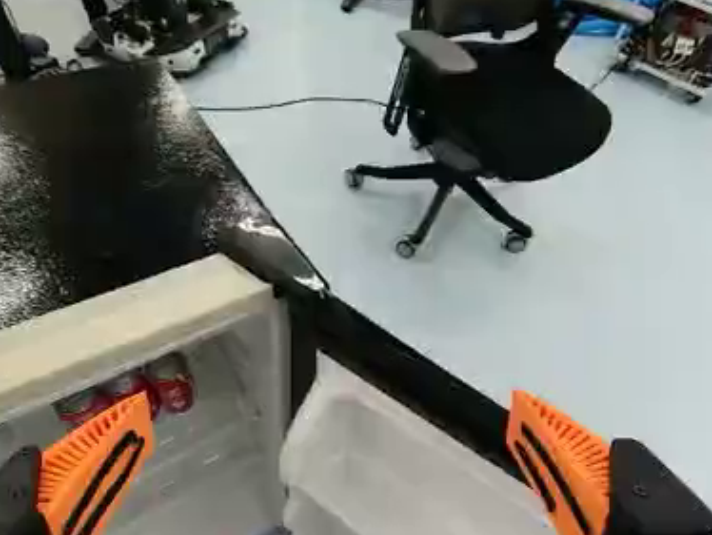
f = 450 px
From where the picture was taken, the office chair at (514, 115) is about 49.2 in away.
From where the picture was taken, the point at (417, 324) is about 52.5 in away.
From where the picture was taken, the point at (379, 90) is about 87.6 in away.
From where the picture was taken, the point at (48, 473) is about 4.8 in away.
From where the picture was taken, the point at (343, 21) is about 107.4 in away.
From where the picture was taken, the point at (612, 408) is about 47.9 in away.
